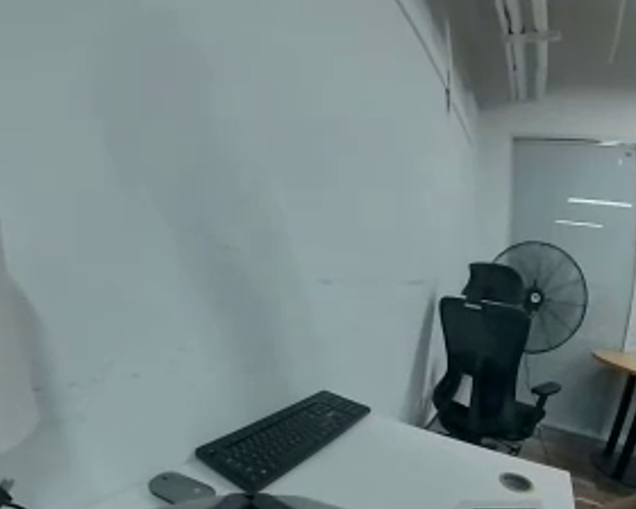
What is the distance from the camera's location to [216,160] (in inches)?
21.26

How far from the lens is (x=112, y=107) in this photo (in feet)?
1.260

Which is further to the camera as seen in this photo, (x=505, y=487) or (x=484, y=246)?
(x=484, y=246)

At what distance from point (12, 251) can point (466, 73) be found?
121.82 inches

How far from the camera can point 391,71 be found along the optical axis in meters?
1.213

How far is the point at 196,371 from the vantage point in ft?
1.644

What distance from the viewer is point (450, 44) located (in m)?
2.126

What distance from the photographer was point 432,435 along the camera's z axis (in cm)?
71.3

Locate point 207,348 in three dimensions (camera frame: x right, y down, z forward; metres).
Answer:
(-0.178, 0.152, 0.523)

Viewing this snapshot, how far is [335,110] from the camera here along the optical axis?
2.834ft

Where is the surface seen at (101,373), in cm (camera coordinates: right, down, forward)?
(-27.5, 14.6, 36.1)

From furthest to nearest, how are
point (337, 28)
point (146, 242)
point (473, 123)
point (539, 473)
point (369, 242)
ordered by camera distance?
point (473, 123)
point (369, 242)
point (337, 28)
point (539, 473)
point (146, 242)

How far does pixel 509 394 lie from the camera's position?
153.8cm

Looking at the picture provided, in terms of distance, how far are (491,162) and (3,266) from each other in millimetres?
3372

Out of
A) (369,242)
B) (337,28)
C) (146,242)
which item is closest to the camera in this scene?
(146,242)

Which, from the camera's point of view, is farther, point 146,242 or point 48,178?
point 146,242

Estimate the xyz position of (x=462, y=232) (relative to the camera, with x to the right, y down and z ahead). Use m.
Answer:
(1.003, -0.169, 2.421)

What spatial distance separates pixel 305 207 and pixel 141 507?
64.3cm

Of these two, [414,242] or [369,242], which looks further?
[414,242]

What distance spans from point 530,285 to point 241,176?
248.2 cm

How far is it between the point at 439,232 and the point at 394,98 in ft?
2.741

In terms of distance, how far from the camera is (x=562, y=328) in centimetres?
225.2

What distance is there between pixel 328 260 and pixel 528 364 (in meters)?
2.567
